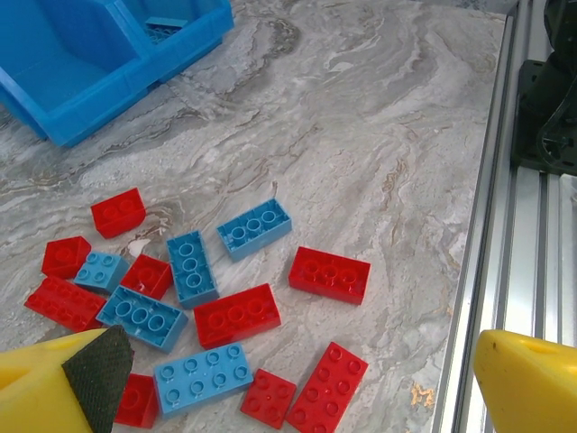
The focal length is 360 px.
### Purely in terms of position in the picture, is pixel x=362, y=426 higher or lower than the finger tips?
Lower.

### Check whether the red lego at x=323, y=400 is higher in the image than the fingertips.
No.

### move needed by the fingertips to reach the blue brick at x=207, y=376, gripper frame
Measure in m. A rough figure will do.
Left: 0.06 m; down: 0.14 m; forward: 0.11 m.

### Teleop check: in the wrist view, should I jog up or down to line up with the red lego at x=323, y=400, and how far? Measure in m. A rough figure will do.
Down: 0.15 m.

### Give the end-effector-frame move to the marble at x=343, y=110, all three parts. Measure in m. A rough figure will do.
Right: 0.06 m; up: 0.00 m; forward: 0.39 m.

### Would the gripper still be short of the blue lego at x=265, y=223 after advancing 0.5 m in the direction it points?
No.

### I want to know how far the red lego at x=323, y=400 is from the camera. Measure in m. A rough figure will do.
Roughly 0.25 m.

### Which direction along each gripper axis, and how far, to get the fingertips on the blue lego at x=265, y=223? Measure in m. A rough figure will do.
Left: 0.03 m; down: 0.08 m; forward: 0.22 m.

